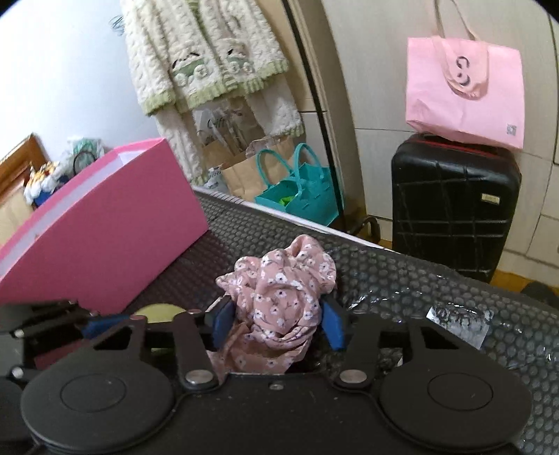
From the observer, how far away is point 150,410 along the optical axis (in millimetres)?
41

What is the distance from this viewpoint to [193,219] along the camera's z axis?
0.850 feet

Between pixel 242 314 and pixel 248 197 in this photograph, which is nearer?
pixel 242 314

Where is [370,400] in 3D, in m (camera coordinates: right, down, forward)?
(0.021, 0.034, 0.046)

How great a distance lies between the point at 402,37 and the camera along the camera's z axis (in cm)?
49.1

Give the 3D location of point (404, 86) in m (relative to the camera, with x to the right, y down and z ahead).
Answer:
(0.379, -0.459, 0.597)

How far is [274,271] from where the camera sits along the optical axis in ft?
0.416

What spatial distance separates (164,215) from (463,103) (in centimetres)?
64.6

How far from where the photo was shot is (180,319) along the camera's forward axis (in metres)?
0.092

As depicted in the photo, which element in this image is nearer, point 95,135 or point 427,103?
point 427,103

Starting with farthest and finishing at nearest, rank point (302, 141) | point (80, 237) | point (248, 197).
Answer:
point (302, 141) > point (248, 197) > point (80, 237)

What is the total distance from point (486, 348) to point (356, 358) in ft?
0.329

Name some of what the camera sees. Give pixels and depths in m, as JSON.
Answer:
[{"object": "floral scrunchie", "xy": [279, 298], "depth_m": 0.124}]

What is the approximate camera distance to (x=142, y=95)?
2.196 ft

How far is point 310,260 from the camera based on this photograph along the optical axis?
135 mm

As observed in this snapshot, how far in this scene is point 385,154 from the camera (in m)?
0.801

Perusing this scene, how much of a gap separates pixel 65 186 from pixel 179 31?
27.46 inches

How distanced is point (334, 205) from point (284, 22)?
0.763 meters
